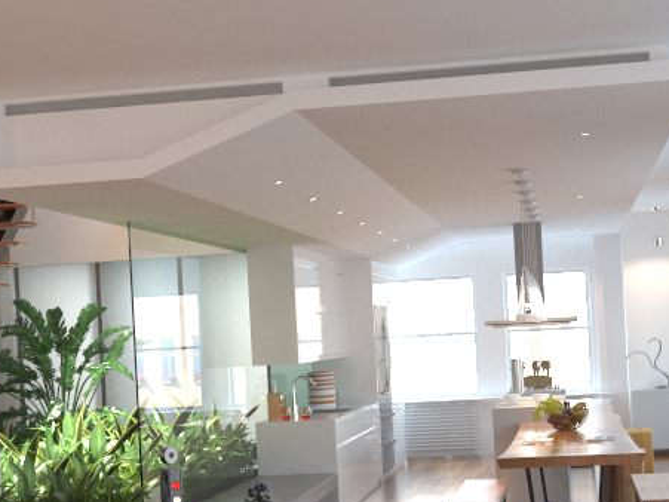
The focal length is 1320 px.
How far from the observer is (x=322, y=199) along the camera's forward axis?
8.69 m

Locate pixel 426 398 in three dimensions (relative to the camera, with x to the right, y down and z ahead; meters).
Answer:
(1.12, 1.79, 15.84)

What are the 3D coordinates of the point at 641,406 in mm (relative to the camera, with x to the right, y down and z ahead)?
(3395, 1712, 14381)

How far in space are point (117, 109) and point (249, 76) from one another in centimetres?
67

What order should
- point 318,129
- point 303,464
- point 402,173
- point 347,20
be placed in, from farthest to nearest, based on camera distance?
point 303,464
point 402,173
point 318,129
point 347,20

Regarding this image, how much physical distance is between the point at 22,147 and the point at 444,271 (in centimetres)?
986

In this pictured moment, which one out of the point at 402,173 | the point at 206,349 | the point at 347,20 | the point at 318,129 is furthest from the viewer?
the point at 206,349

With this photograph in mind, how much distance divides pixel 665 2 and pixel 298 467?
6.54 m

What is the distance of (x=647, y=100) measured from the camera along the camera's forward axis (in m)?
6.23

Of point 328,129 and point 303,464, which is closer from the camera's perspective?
point 328,129

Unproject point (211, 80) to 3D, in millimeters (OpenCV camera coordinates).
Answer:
(-571, -787, 6201)

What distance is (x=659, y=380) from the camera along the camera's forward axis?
48.4ft

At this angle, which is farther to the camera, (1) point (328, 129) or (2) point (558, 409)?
(2) point (558, 409)

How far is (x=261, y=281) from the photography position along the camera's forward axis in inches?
432

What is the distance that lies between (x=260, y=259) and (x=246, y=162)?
4312 mm

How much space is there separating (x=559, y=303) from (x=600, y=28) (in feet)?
34.2

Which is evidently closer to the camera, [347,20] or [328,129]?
[347,20]

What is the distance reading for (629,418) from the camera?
15157 millimetres

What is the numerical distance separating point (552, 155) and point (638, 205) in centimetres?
610

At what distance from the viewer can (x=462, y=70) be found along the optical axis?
19.9ft

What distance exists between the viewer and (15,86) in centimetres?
612

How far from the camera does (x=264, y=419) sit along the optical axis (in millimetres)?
11297

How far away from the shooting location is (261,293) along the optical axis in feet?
36.0
